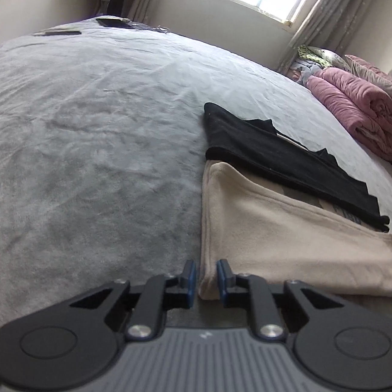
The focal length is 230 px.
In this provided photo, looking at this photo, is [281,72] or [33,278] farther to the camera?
[281,72]

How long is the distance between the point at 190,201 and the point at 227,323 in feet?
0.369

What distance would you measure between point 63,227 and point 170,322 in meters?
0.104

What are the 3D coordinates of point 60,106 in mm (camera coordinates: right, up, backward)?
(-189, 128, -255)

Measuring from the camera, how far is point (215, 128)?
288mm

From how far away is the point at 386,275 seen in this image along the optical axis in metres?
0.206

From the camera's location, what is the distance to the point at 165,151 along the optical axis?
24.7 cm

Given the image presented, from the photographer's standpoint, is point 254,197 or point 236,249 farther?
point 254,197

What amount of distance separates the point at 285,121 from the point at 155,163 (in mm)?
424

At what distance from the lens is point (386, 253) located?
0.820 ft

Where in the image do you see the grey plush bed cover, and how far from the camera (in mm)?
(88, 150), 212 mm

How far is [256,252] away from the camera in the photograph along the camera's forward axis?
17.6 cm

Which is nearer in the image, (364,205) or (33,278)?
(33,278)

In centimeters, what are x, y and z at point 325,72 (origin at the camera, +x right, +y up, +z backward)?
(82.4, 82.7, -113.0)

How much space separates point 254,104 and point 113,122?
0.376 meters

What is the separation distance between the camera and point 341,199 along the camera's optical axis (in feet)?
0.996

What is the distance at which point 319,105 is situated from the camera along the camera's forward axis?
1038 mm

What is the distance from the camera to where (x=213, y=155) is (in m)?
0.252
